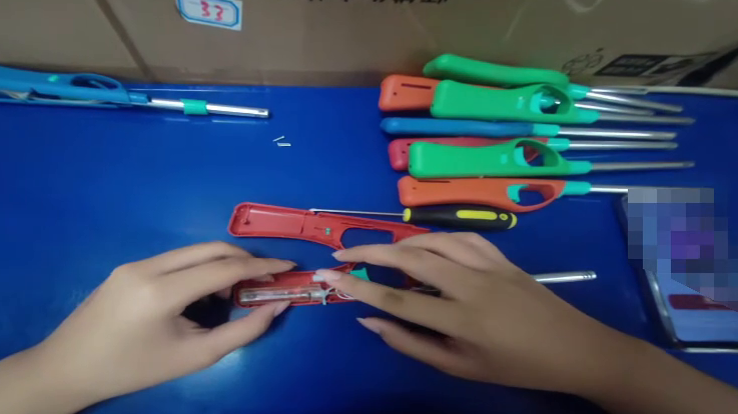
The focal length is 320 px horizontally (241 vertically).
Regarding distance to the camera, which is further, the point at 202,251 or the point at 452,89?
the point at 452,89

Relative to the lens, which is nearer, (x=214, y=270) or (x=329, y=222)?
(x=214, y=270)

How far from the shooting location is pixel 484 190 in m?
0.284

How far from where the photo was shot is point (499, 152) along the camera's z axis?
28.2 centimetres

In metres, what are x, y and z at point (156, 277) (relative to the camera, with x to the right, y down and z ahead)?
(-0.104, 0.045, 0.138)

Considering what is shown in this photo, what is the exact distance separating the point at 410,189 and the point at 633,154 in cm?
21.9

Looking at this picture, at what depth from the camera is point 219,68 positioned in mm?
279

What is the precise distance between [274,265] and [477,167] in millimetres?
187

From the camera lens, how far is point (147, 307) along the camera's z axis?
128 millimetres

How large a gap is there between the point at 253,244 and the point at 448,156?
174 millimetres

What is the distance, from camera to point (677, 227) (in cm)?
32.4

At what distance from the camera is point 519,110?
31.5 cm

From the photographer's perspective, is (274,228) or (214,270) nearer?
(214,270)

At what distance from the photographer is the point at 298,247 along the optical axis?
23.7 cm

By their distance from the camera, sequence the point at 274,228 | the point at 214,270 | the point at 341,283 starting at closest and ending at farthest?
1. the point at 214,270
2. the point at 341,283
3. the point at 274,228

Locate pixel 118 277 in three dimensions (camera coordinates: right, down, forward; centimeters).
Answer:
(-12.5, 4.6, 13.7)

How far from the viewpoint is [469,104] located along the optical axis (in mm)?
299

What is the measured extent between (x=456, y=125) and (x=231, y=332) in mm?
273

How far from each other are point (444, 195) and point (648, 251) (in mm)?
191

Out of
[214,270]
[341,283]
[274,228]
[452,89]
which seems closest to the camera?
[214,270]

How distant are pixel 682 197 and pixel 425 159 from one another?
0.753ft

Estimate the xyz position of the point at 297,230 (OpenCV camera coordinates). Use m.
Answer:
(-0.055, 0.024, 0.241)

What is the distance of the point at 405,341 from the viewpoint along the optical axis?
187 mm
